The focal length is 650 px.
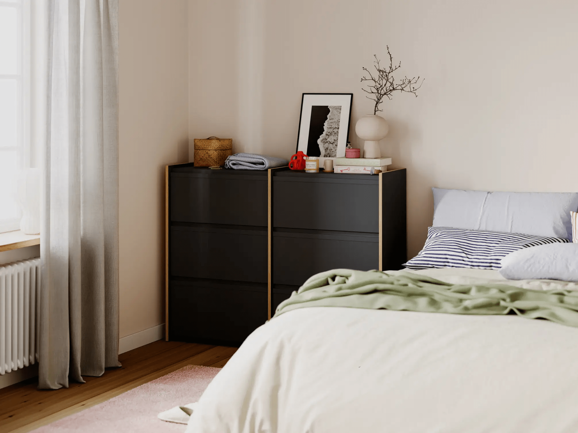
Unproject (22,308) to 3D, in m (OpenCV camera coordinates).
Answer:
(-1.26, 0.43, 3.07)

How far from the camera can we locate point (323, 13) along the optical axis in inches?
154

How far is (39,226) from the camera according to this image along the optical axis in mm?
3230

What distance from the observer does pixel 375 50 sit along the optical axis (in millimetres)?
3809

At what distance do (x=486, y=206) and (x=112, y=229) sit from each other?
6.53 feet

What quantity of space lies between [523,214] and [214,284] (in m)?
1.79

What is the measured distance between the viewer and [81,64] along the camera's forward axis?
325 centimetres

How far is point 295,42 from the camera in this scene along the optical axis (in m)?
4.00

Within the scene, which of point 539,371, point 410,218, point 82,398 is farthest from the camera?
point 410,218

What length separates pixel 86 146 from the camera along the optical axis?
3262 millimetres

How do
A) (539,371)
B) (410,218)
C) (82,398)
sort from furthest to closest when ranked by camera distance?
(410,218) → (82,398) → (539,371)

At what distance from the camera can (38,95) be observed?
3.28 m

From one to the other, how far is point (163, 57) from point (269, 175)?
41.6 inches

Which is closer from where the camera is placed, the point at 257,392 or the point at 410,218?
the point at 257,392

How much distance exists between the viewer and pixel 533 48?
3.46 meters

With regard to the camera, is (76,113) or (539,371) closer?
(539,371)

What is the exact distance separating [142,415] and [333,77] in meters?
2.24

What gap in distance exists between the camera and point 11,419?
9.12 feet

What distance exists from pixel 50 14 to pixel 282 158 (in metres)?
1.61

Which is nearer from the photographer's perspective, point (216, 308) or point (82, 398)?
point (82, 398)

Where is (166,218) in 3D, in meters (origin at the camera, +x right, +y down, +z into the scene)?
(-0.75, 0.01, 3.96)

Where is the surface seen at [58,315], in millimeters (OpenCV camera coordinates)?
(-1119, 481, 3148)

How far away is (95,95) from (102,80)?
0.10 m
